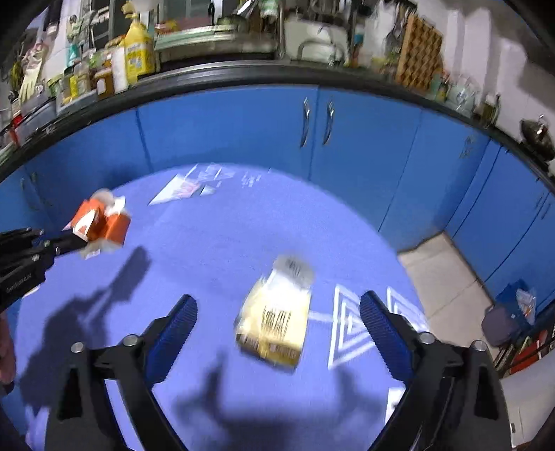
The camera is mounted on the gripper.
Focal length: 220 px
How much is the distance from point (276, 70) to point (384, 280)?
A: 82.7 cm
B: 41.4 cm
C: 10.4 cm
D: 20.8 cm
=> B: 41.4 cm
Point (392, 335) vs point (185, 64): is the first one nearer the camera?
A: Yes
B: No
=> A: Yes
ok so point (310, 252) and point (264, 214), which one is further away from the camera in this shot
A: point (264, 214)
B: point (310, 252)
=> A: point (264, 214)
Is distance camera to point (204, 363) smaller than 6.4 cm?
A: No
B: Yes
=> A: No
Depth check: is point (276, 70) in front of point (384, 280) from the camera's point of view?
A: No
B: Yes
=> A: No
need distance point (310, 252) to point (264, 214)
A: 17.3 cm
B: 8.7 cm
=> B: 8.7 cm
